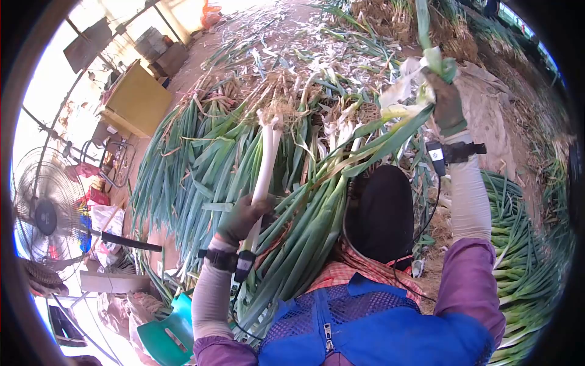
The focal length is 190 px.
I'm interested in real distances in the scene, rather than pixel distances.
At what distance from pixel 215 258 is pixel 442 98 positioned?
1.699ft

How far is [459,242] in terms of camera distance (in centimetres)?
22.4

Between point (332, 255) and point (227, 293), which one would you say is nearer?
point (227, 293)

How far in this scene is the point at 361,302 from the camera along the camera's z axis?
0.812 feet

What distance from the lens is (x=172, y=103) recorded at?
1.597m

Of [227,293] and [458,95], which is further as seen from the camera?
[227,293]

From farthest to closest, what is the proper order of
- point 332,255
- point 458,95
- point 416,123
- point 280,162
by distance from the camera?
1. point 280,162
2. point 332,255
3. point 416,123
4. point 458,95

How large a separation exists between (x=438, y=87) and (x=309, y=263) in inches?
19.18

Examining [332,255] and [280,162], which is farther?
[280,162]

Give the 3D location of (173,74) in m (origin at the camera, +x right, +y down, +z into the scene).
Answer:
(-1.645, -1.520, 1.757)

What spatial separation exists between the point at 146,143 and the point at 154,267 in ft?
4.240

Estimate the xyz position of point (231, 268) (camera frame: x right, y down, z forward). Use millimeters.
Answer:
(-132, 163, 338)

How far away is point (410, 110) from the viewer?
0.323 metres

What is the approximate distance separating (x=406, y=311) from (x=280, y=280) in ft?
1.025

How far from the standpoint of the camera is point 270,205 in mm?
392

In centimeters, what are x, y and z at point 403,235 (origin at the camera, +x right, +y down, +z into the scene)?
(30.0, 13.2, 45.0)

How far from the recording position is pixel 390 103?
0.364m

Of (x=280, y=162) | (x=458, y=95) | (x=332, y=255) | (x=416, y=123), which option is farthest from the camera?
(x=280, y=162)

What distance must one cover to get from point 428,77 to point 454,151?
146 mm

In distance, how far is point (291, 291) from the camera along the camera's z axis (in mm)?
397

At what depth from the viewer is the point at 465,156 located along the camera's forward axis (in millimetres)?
229

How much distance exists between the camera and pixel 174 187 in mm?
735

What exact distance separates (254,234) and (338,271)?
0.228 meters
